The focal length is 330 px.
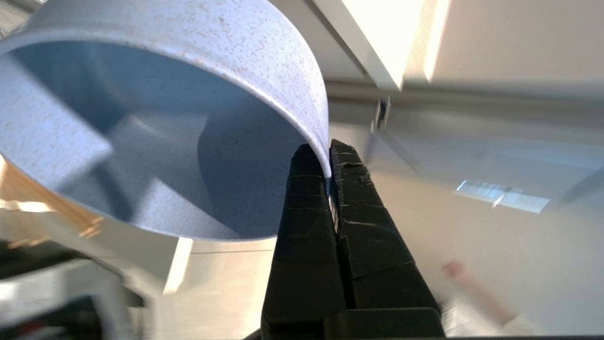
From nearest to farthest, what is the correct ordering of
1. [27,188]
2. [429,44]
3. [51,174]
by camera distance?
[51,174], [27,188], [429,44]

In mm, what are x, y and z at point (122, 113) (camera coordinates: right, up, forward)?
(-86, 27, 155)

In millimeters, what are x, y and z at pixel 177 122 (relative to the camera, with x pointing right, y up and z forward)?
(-65, 25, 169)

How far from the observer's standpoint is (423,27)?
0.500 meters

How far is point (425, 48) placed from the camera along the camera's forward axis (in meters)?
0.495

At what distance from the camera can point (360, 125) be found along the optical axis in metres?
0.600

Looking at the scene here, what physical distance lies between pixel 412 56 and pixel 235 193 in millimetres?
424

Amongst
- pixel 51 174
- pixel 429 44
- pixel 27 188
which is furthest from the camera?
pixel 429 44

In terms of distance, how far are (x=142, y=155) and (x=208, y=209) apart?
0.142 feet

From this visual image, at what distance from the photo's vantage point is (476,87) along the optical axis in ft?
1.478

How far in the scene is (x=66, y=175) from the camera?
0.138 metres

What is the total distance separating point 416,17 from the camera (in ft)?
1.663

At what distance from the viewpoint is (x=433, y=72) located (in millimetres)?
484

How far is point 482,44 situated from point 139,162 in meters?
0.466

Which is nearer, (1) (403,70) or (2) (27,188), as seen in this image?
(2) (27,188)

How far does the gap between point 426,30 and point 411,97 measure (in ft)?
0.328

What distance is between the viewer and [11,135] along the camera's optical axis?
115 millimetres

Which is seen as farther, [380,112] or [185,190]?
[380,112]

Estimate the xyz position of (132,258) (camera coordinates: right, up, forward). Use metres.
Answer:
(-0.179, -0.093, 0.343)

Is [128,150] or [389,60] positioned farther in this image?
[389,60]

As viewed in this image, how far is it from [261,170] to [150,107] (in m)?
0.063

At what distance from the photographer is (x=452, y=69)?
47.0cm
